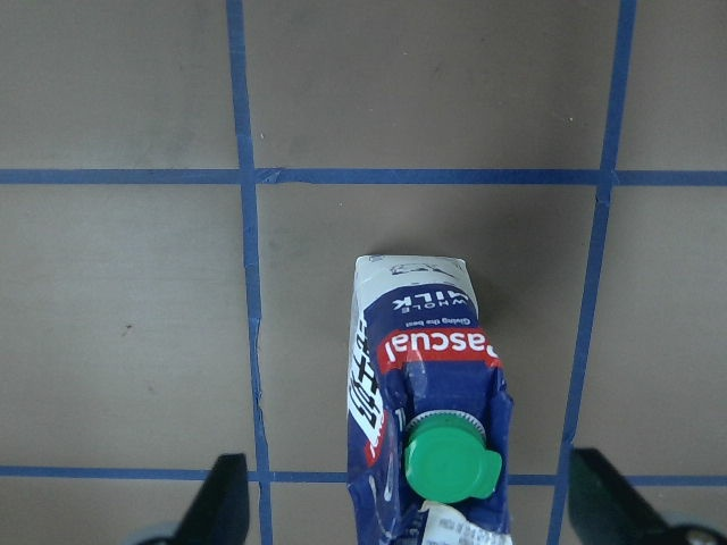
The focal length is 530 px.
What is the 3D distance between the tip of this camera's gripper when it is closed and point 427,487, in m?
0.041

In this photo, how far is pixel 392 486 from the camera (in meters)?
0.197

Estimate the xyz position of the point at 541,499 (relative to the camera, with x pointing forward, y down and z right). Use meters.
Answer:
(0.425, 0.183, 0.141)

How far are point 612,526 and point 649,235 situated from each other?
28.7 cm

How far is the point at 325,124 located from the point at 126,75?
129mm

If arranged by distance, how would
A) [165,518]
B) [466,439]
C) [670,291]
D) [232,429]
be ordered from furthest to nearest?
1. [165,518]
2. [232,429]
3. [670,291]
4. [466,439]

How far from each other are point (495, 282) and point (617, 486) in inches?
9.98

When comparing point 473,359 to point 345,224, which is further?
point 345,224

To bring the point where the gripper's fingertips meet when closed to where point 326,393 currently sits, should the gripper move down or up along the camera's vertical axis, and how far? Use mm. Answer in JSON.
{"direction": "down", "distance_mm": 34}

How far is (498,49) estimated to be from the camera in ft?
1.065

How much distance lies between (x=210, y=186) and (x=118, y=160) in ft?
0.204

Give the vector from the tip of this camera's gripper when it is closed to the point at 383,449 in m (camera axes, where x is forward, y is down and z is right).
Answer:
(0.059, 0.016, -0.004)

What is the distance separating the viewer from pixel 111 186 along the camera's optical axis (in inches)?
13.96

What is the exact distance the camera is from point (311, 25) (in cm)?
32.3

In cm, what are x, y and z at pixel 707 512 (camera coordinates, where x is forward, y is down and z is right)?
(42.7, 19.6, 27.8)

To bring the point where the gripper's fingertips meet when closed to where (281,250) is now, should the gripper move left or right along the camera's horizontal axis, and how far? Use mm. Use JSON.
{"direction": "left", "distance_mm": 70}

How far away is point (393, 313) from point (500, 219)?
15.6cm

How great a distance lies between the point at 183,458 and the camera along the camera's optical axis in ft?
1.376

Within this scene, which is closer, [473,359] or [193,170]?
[473,359]

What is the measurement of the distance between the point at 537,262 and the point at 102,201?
30.0cm

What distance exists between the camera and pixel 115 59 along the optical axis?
13.01 inches

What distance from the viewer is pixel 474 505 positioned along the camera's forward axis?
19.7 cm

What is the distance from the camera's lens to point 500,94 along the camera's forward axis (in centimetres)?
33.3

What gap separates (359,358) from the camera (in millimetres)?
268

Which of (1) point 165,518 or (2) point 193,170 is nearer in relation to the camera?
(2) point 193,170

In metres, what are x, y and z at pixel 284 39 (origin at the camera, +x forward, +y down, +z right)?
(0.325, -0.144, -0.050)

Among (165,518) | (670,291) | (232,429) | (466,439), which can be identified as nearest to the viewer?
(466,439)
